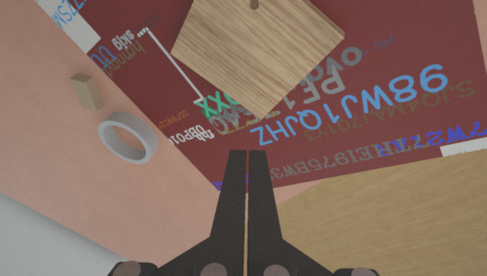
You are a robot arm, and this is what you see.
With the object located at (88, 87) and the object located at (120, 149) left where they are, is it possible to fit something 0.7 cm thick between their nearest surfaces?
Yes.
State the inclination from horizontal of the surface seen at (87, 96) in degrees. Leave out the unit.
1
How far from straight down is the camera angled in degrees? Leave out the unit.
46
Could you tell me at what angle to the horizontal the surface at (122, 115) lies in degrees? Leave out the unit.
90
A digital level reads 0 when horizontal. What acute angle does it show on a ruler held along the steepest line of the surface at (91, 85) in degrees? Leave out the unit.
90
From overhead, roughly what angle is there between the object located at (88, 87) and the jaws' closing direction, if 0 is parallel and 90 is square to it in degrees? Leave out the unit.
85
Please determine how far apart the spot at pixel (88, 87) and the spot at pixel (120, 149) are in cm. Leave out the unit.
12.3
